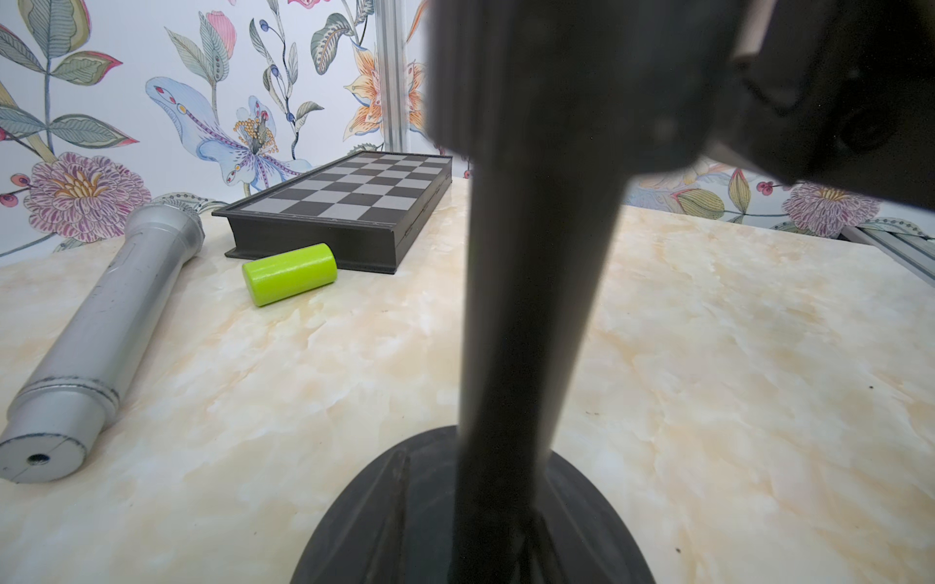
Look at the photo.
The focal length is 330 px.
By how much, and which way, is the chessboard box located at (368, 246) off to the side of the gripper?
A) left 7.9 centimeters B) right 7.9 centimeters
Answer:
A
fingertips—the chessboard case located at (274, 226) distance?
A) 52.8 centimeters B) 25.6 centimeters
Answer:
B
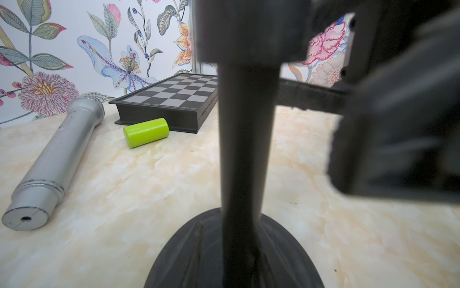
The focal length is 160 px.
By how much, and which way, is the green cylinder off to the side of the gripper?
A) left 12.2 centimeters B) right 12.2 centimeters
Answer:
A
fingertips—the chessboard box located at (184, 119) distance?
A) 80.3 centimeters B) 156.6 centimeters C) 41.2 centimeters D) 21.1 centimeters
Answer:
D
